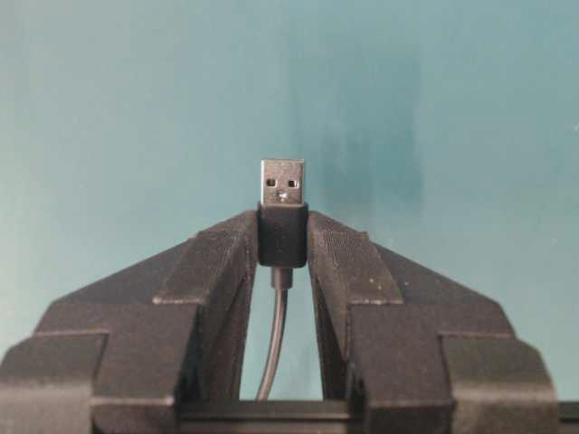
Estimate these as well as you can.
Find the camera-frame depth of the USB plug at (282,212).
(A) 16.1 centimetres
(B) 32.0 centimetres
A
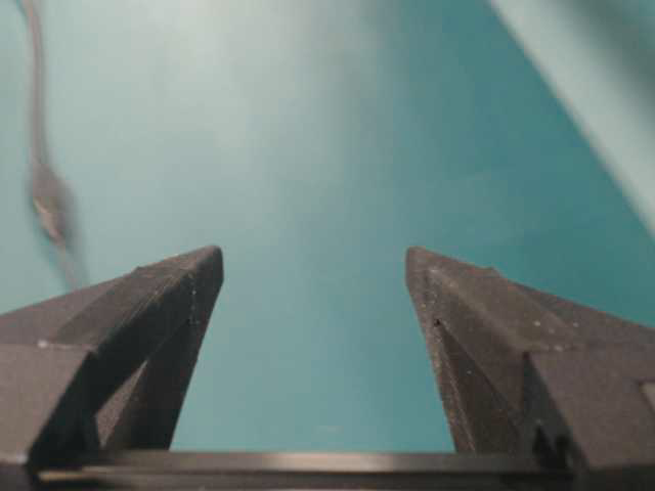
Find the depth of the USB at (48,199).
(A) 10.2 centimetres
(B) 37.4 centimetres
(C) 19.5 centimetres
B
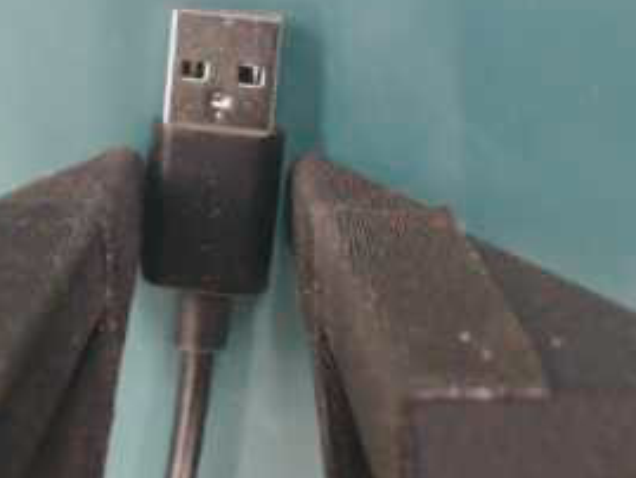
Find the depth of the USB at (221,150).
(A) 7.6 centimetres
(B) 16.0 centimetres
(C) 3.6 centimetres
B
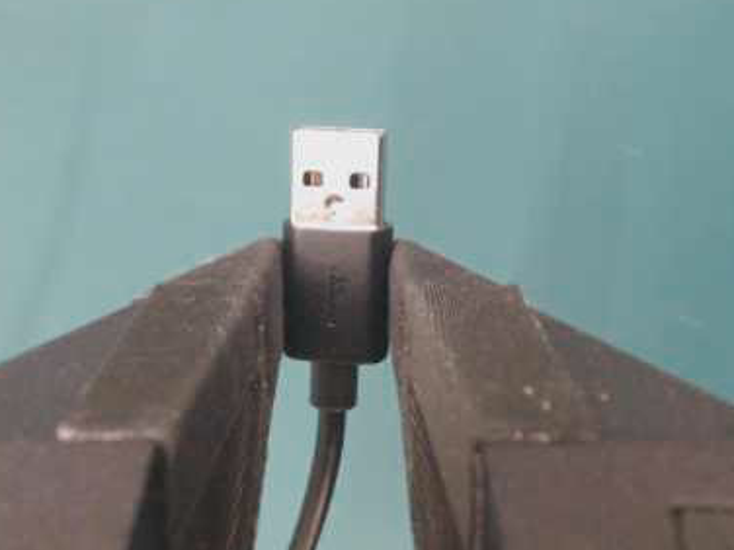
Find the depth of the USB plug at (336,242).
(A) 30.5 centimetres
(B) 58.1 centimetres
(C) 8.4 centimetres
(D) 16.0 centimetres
D
